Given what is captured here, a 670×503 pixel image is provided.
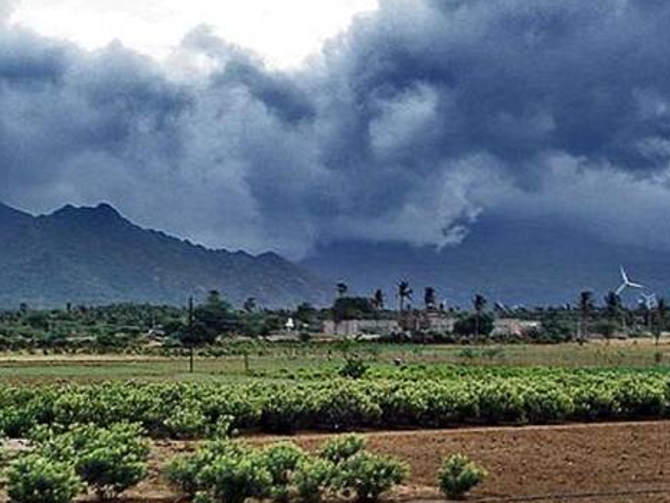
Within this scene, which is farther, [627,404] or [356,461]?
[627,404]

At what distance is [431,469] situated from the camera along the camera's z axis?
924 inches

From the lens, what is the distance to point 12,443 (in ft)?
87.2

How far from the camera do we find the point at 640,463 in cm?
2458

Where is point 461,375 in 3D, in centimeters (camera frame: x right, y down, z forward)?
(507, 497, 4751)

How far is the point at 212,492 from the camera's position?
1739 cm

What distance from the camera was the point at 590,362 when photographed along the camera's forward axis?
7154cm

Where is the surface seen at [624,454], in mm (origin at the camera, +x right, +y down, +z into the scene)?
(6361, 4468, 26241)

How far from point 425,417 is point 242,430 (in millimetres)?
5500

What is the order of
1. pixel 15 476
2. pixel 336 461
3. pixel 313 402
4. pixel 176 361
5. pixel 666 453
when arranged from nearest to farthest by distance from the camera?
pixel 15 476 < pixel 336 461 < pixel 666 453 < pixel 313 402 < pixel 176 361

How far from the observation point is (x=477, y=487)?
2049cm

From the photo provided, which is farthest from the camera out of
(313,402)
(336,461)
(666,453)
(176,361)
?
(176,361)

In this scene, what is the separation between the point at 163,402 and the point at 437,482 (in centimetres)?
1119

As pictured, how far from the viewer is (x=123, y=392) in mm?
31497

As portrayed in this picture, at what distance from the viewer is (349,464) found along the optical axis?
18326 mm

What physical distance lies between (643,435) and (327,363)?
130 feet

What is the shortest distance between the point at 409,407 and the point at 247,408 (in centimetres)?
491

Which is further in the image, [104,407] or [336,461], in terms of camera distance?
[104,407]

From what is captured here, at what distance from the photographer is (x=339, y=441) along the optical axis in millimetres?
20290

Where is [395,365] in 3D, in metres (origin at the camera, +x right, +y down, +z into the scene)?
(3.14, 5.94, 61.65)

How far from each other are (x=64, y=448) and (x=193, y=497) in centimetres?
265

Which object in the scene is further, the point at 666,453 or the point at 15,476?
the point at 666,453

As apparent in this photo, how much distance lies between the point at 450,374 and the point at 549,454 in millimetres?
23090
